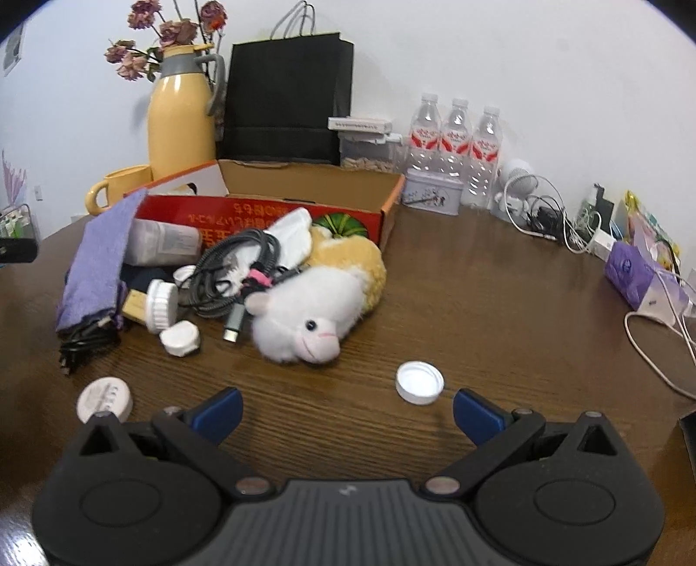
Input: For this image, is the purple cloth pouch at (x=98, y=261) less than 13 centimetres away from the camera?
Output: no
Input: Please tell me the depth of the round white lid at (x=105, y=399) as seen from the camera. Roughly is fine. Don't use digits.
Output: fifteen centimetres
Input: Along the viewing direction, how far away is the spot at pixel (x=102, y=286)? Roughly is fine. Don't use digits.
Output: twenty-one centimetres
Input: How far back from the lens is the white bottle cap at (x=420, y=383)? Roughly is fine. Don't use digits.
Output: twenty centimetres
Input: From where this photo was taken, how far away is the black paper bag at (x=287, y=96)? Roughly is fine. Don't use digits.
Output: fifty-two centimetres
